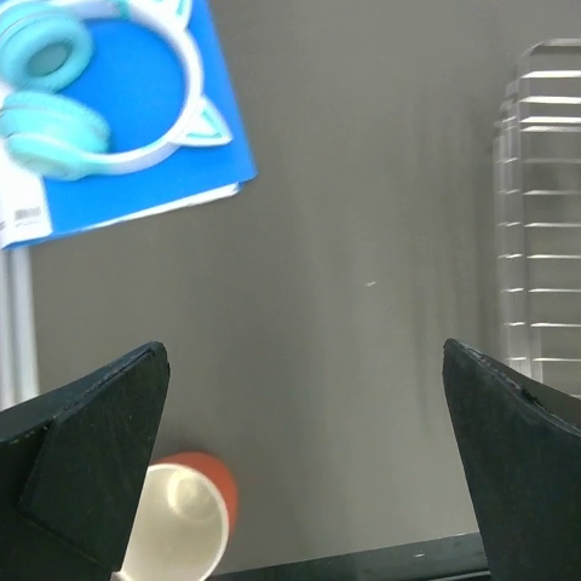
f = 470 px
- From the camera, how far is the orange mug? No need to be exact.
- ~35 cm
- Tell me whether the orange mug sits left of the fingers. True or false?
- True
